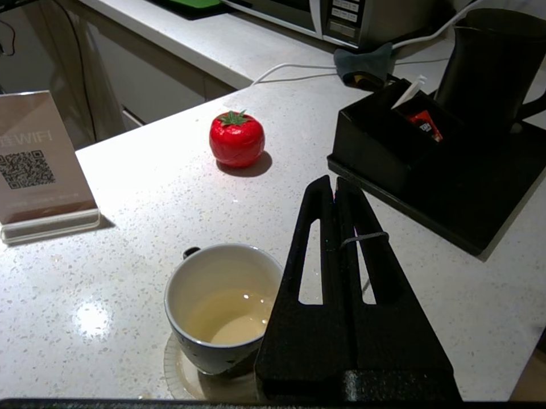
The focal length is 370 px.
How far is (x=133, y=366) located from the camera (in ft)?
1.081

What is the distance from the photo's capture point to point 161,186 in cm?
50.1

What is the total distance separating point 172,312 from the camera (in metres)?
0.265

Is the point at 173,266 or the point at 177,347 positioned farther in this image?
the point at 173,266

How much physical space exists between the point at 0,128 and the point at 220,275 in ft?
0.842

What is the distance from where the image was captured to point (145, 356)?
0.336 meters

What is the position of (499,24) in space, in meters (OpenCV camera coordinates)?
(0.300, -0.240, 0.468)

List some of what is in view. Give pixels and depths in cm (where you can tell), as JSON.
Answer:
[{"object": "QR-code card stand", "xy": [23, 165], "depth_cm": 39.8}, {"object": "kettle", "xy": [497, 63], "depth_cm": 47.6}, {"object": "red packet", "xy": [425, 124]}, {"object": "black tray", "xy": [471, 199], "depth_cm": 47.5}, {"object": "compartment box", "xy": [386, 136]}]

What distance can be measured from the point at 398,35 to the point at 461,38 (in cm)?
39.5

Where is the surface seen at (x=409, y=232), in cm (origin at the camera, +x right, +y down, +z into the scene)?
(17.0, 3.4, 44.7)

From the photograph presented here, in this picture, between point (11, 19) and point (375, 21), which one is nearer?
point (375, 21)

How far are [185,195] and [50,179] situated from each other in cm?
14.7

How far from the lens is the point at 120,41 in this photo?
3.784ft

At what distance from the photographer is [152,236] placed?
1.439ft

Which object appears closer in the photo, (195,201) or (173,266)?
(173,266)

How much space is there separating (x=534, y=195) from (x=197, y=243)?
0.468 metres

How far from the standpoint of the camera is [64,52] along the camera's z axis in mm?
1522

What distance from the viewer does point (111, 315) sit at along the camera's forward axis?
1.197 feet
